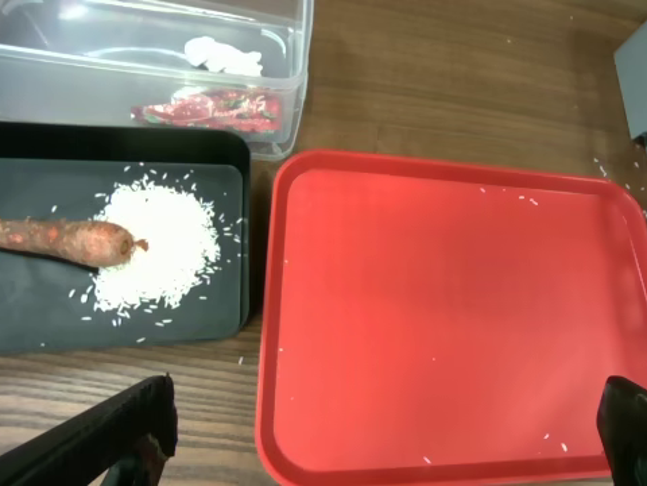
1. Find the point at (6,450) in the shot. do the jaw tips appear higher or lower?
Higher
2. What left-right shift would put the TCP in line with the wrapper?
Left by 6.1 inches
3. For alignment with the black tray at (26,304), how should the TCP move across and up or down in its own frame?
Left by 11.1 inches, then down by 4.6 inches
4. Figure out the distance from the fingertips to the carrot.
13.8 inches
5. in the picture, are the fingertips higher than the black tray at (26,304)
No
